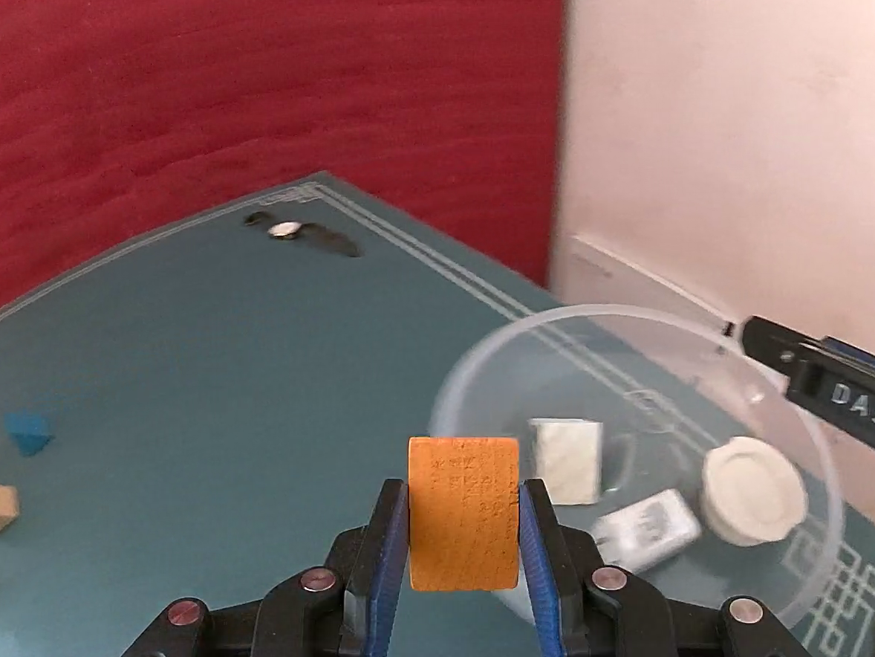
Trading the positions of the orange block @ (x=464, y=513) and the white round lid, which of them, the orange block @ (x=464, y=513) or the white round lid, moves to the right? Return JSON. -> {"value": "the orange block"}
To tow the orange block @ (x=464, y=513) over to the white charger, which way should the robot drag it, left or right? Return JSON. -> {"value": "right"}
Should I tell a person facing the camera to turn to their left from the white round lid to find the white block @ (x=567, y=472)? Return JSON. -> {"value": "no"}
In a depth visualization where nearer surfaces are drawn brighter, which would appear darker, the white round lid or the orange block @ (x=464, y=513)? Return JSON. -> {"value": "the white round lid"}
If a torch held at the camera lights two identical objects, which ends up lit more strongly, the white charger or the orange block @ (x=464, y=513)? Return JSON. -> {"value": "the orange block"}
